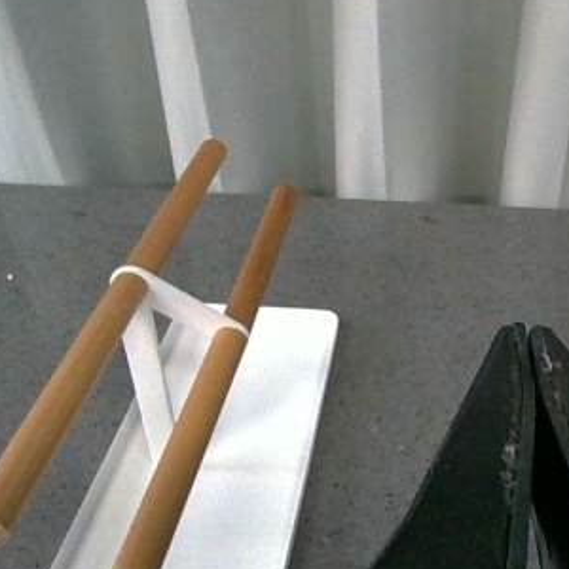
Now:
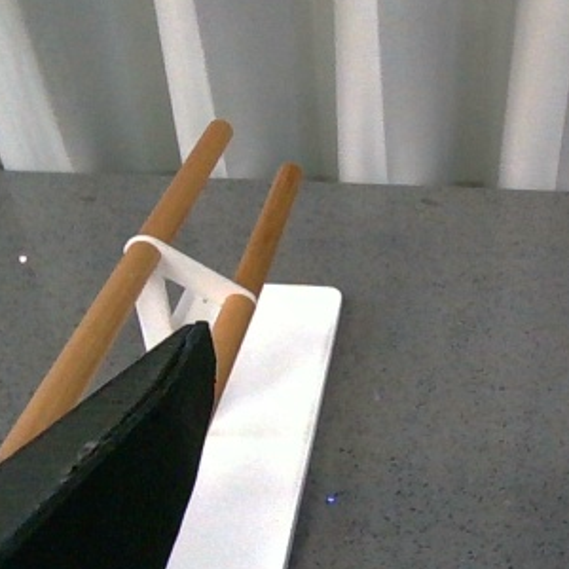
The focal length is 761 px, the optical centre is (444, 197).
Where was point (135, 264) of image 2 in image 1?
[121, 298]
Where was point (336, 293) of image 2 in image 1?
[333, 316]
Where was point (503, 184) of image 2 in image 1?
[505, 202]
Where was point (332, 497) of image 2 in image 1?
[326, 537]
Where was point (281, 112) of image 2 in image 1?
[278, 125]
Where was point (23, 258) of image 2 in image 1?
[10, 276]
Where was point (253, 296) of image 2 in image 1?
[245, 328]
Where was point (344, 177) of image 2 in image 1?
[341, 193]
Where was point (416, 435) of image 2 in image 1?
[414, 469]
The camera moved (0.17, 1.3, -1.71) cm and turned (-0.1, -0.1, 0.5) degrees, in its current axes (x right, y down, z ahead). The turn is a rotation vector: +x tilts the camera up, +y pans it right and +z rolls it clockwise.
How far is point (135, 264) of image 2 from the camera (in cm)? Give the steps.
In image 1: (121, 298)
Lens distortion: small
Corrected for the turn = (121, 298) rotated by (0.1, 0.1, -0.5) degrees = (124, 299)
Parallax in y = 299 − 264 = 35 px
Pixels from centre = 299 − 197 = 102 px
Depth = (focal length × move down − pixels from centre × move ahead) ÷ parallax = (761 × 1.3 − 102 × (-1.71)) ÷ 35 = (989.3 − (-174.42)) ÷ 35 = 1163.72 ÷ 35 = 33.2 cm
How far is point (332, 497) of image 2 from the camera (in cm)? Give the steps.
In image 1: (326, 537)
Lens distortion: small
Corrected for the turn = (326, 537) rotated by (0.1, 0.1, -0.5) degrees = (330, 536)
Parallax in y = 536 − 497 = 39 px
Pixels from centre = 536 − 197 = 339 px
Depth = (focal length × move down − pixels from centre × move ahead) ÷ parallax = (761 × 1.3 − 339 × (-1.71)) ÷ 39 = (989.3 − (-579.69)) ÷ 39 = 1568.99 ÷ 39 = 40.2 cm
